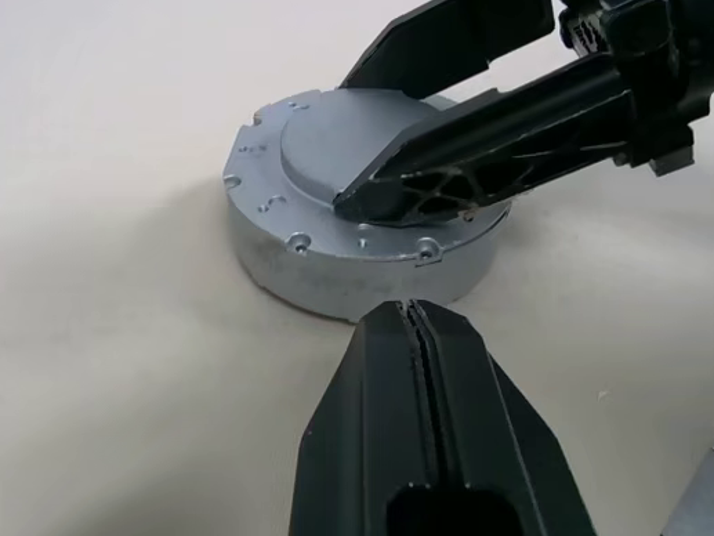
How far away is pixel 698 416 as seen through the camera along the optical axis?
14.8cm

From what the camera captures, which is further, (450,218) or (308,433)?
(450,218)

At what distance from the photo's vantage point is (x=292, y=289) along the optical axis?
15.8 centimetres

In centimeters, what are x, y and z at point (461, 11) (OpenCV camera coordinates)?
(3.3, -8.1, 17.2)

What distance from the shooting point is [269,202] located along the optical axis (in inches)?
6.17

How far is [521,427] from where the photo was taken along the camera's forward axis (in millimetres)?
65

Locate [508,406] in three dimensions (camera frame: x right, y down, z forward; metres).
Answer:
(0.019, 0.017, 0.067)

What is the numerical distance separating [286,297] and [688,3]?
0.399ft

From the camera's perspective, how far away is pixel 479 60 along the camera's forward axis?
180 mm

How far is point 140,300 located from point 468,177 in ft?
0.338

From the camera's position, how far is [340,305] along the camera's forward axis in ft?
0.511

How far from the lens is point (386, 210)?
144mm

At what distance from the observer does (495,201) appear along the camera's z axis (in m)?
0.137

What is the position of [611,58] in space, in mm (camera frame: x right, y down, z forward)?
(55, -46, 118)

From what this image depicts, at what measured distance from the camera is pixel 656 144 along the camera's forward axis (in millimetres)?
130

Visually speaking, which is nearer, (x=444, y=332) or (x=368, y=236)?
(x=444, y=332)

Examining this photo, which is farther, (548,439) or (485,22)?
(485,22)

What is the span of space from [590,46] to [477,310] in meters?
0.079

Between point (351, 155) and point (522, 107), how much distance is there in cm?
5.6
